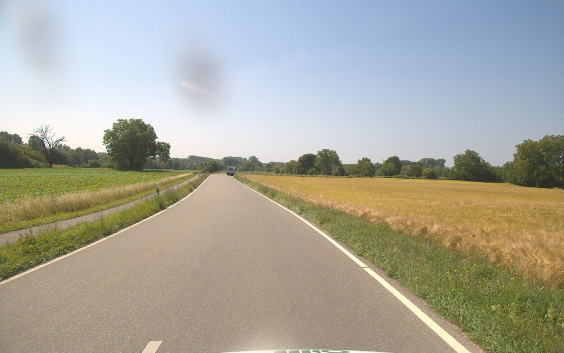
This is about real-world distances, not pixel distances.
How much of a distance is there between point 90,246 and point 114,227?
249 centimetres

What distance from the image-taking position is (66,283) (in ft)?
23.3

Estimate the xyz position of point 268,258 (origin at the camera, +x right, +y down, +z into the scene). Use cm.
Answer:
(-34, 155, 908)

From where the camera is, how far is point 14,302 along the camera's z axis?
6065mm

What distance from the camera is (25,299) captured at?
6257 millimetres

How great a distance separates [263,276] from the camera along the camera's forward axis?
294 inches

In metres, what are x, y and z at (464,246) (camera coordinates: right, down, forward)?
(3.44, 1.33, 9.14)

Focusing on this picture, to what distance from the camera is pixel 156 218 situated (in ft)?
58.9

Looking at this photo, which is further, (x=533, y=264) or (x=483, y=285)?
(x=533, y=264)

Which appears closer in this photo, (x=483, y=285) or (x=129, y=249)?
(x=483, y=285)

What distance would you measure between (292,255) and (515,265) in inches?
159

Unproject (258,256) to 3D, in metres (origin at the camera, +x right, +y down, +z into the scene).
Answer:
(-0.56, 1.58, 9.44)

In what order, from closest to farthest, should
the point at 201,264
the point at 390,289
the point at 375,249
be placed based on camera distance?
the point at 390,289 → the point at 201,264 → the point at 375,249

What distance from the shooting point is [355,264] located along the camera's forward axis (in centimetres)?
869

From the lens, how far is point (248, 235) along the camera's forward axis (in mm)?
12719

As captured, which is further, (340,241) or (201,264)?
(340,241)

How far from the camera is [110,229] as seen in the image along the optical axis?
42.9 feet

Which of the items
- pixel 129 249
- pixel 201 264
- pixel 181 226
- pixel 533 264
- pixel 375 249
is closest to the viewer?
pixel 533 264

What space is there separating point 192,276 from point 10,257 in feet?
12.1

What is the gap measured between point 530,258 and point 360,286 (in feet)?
9.56

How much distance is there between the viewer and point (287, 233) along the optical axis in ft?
43.4

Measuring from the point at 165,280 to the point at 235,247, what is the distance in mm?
3299

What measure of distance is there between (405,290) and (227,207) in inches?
686
